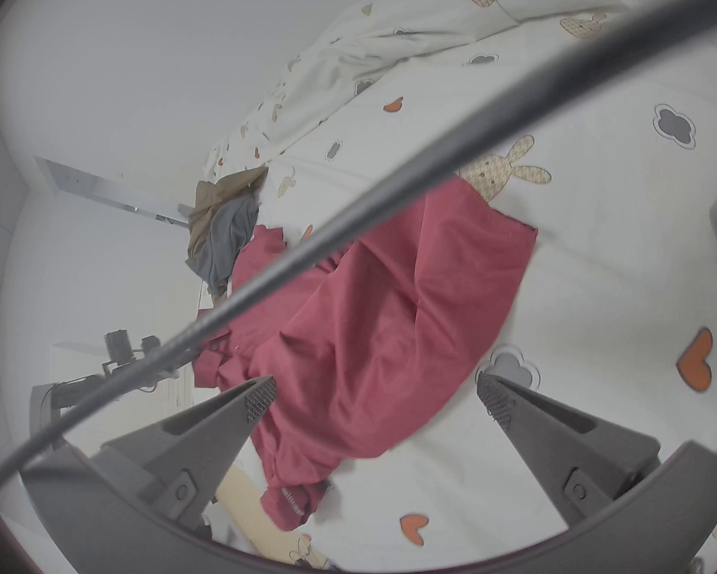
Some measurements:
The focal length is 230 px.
Question: For point (225,156) and point (371,160), whose distance to the camera is larger?
Answer: point (225,156)

Question: How far off is point (394,343) from whoever took this picture in cm?
Answer: approx. 19.1 centimeters

Question: camera-to-point (333,106) minus camera-to-point (477,77) in cm?
Answer: approx. 22.0 centimeters

Question: Point (496,284) or point (255,122): which one is nearer the camera?
Answer: point (496,284)

Question: So how far is point (496,284) from point (371,160) in cm?
Answer: approx. 24.4 centimeters

Question: What distance separates point (225,156) from point (333,106) in cm?
Answer: approx. 84.1 centimeters

